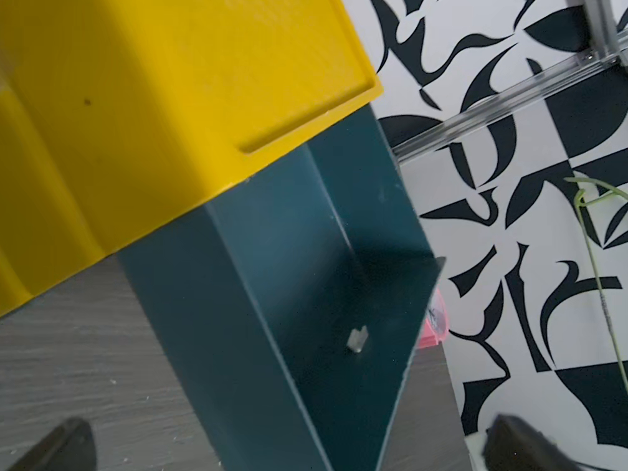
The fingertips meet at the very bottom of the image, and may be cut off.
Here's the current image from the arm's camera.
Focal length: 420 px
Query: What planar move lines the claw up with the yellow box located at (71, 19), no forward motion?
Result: left 6.7 centimetres; up 7.8 centimetres
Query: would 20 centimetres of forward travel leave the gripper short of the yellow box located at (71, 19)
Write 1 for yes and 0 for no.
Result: 0
